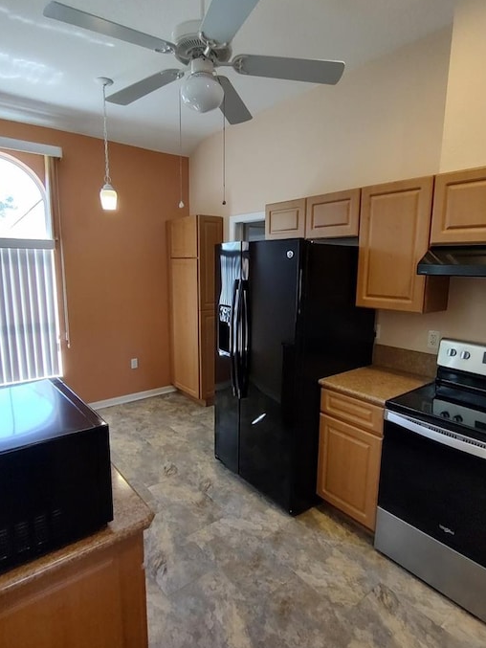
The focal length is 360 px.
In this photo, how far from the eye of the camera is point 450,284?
7.07ft

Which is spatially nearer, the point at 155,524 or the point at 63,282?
the point at 155,524

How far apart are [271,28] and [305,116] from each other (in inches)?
36.0

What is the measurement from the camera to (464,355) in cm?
199

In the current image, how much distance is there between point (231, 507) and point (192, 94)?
241 cm

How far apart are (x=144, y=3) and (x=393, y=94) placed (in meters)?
1.59

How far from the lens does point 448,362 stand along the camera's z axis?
2.05 metres

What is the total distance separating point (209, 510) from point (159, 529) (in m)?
0.35

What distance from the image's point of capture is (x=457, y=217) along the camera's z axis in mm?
1827

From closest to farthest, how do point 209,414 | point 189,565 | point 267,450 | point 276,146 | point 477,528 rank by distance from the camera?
point 477,528
point 189,565
point 267,450
point 276,146
point 209,414

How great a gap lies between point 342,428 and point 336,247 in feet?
3.66

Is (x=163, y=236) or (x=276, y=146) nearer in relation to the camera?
(x=276, y=146)

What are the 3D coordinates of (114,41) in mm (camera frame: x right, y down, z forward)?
(-793, -1739, 2226)

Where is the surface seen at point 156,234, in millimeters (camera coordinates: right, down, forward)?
(-1016, -1042, 4230)

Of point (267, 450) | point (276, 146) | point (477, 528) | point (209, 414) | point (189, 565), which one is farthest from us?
point (209, 414)

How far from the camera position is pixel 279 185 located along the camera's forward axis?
3272mm

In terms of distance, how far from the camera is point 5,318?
3.36m

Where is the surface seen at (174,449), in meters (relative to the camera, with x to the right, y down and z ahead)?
(-0.61, 1.11, 3.18)

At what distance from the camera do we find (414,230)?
2.01 meters

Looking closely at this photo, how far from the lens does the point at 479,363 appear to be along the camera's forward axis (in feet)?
6.31

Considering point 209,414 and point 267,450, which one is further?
point 209,414

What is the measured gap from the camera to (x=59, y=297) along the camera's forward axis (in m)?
3.65

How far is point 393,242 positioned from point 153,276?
290cm
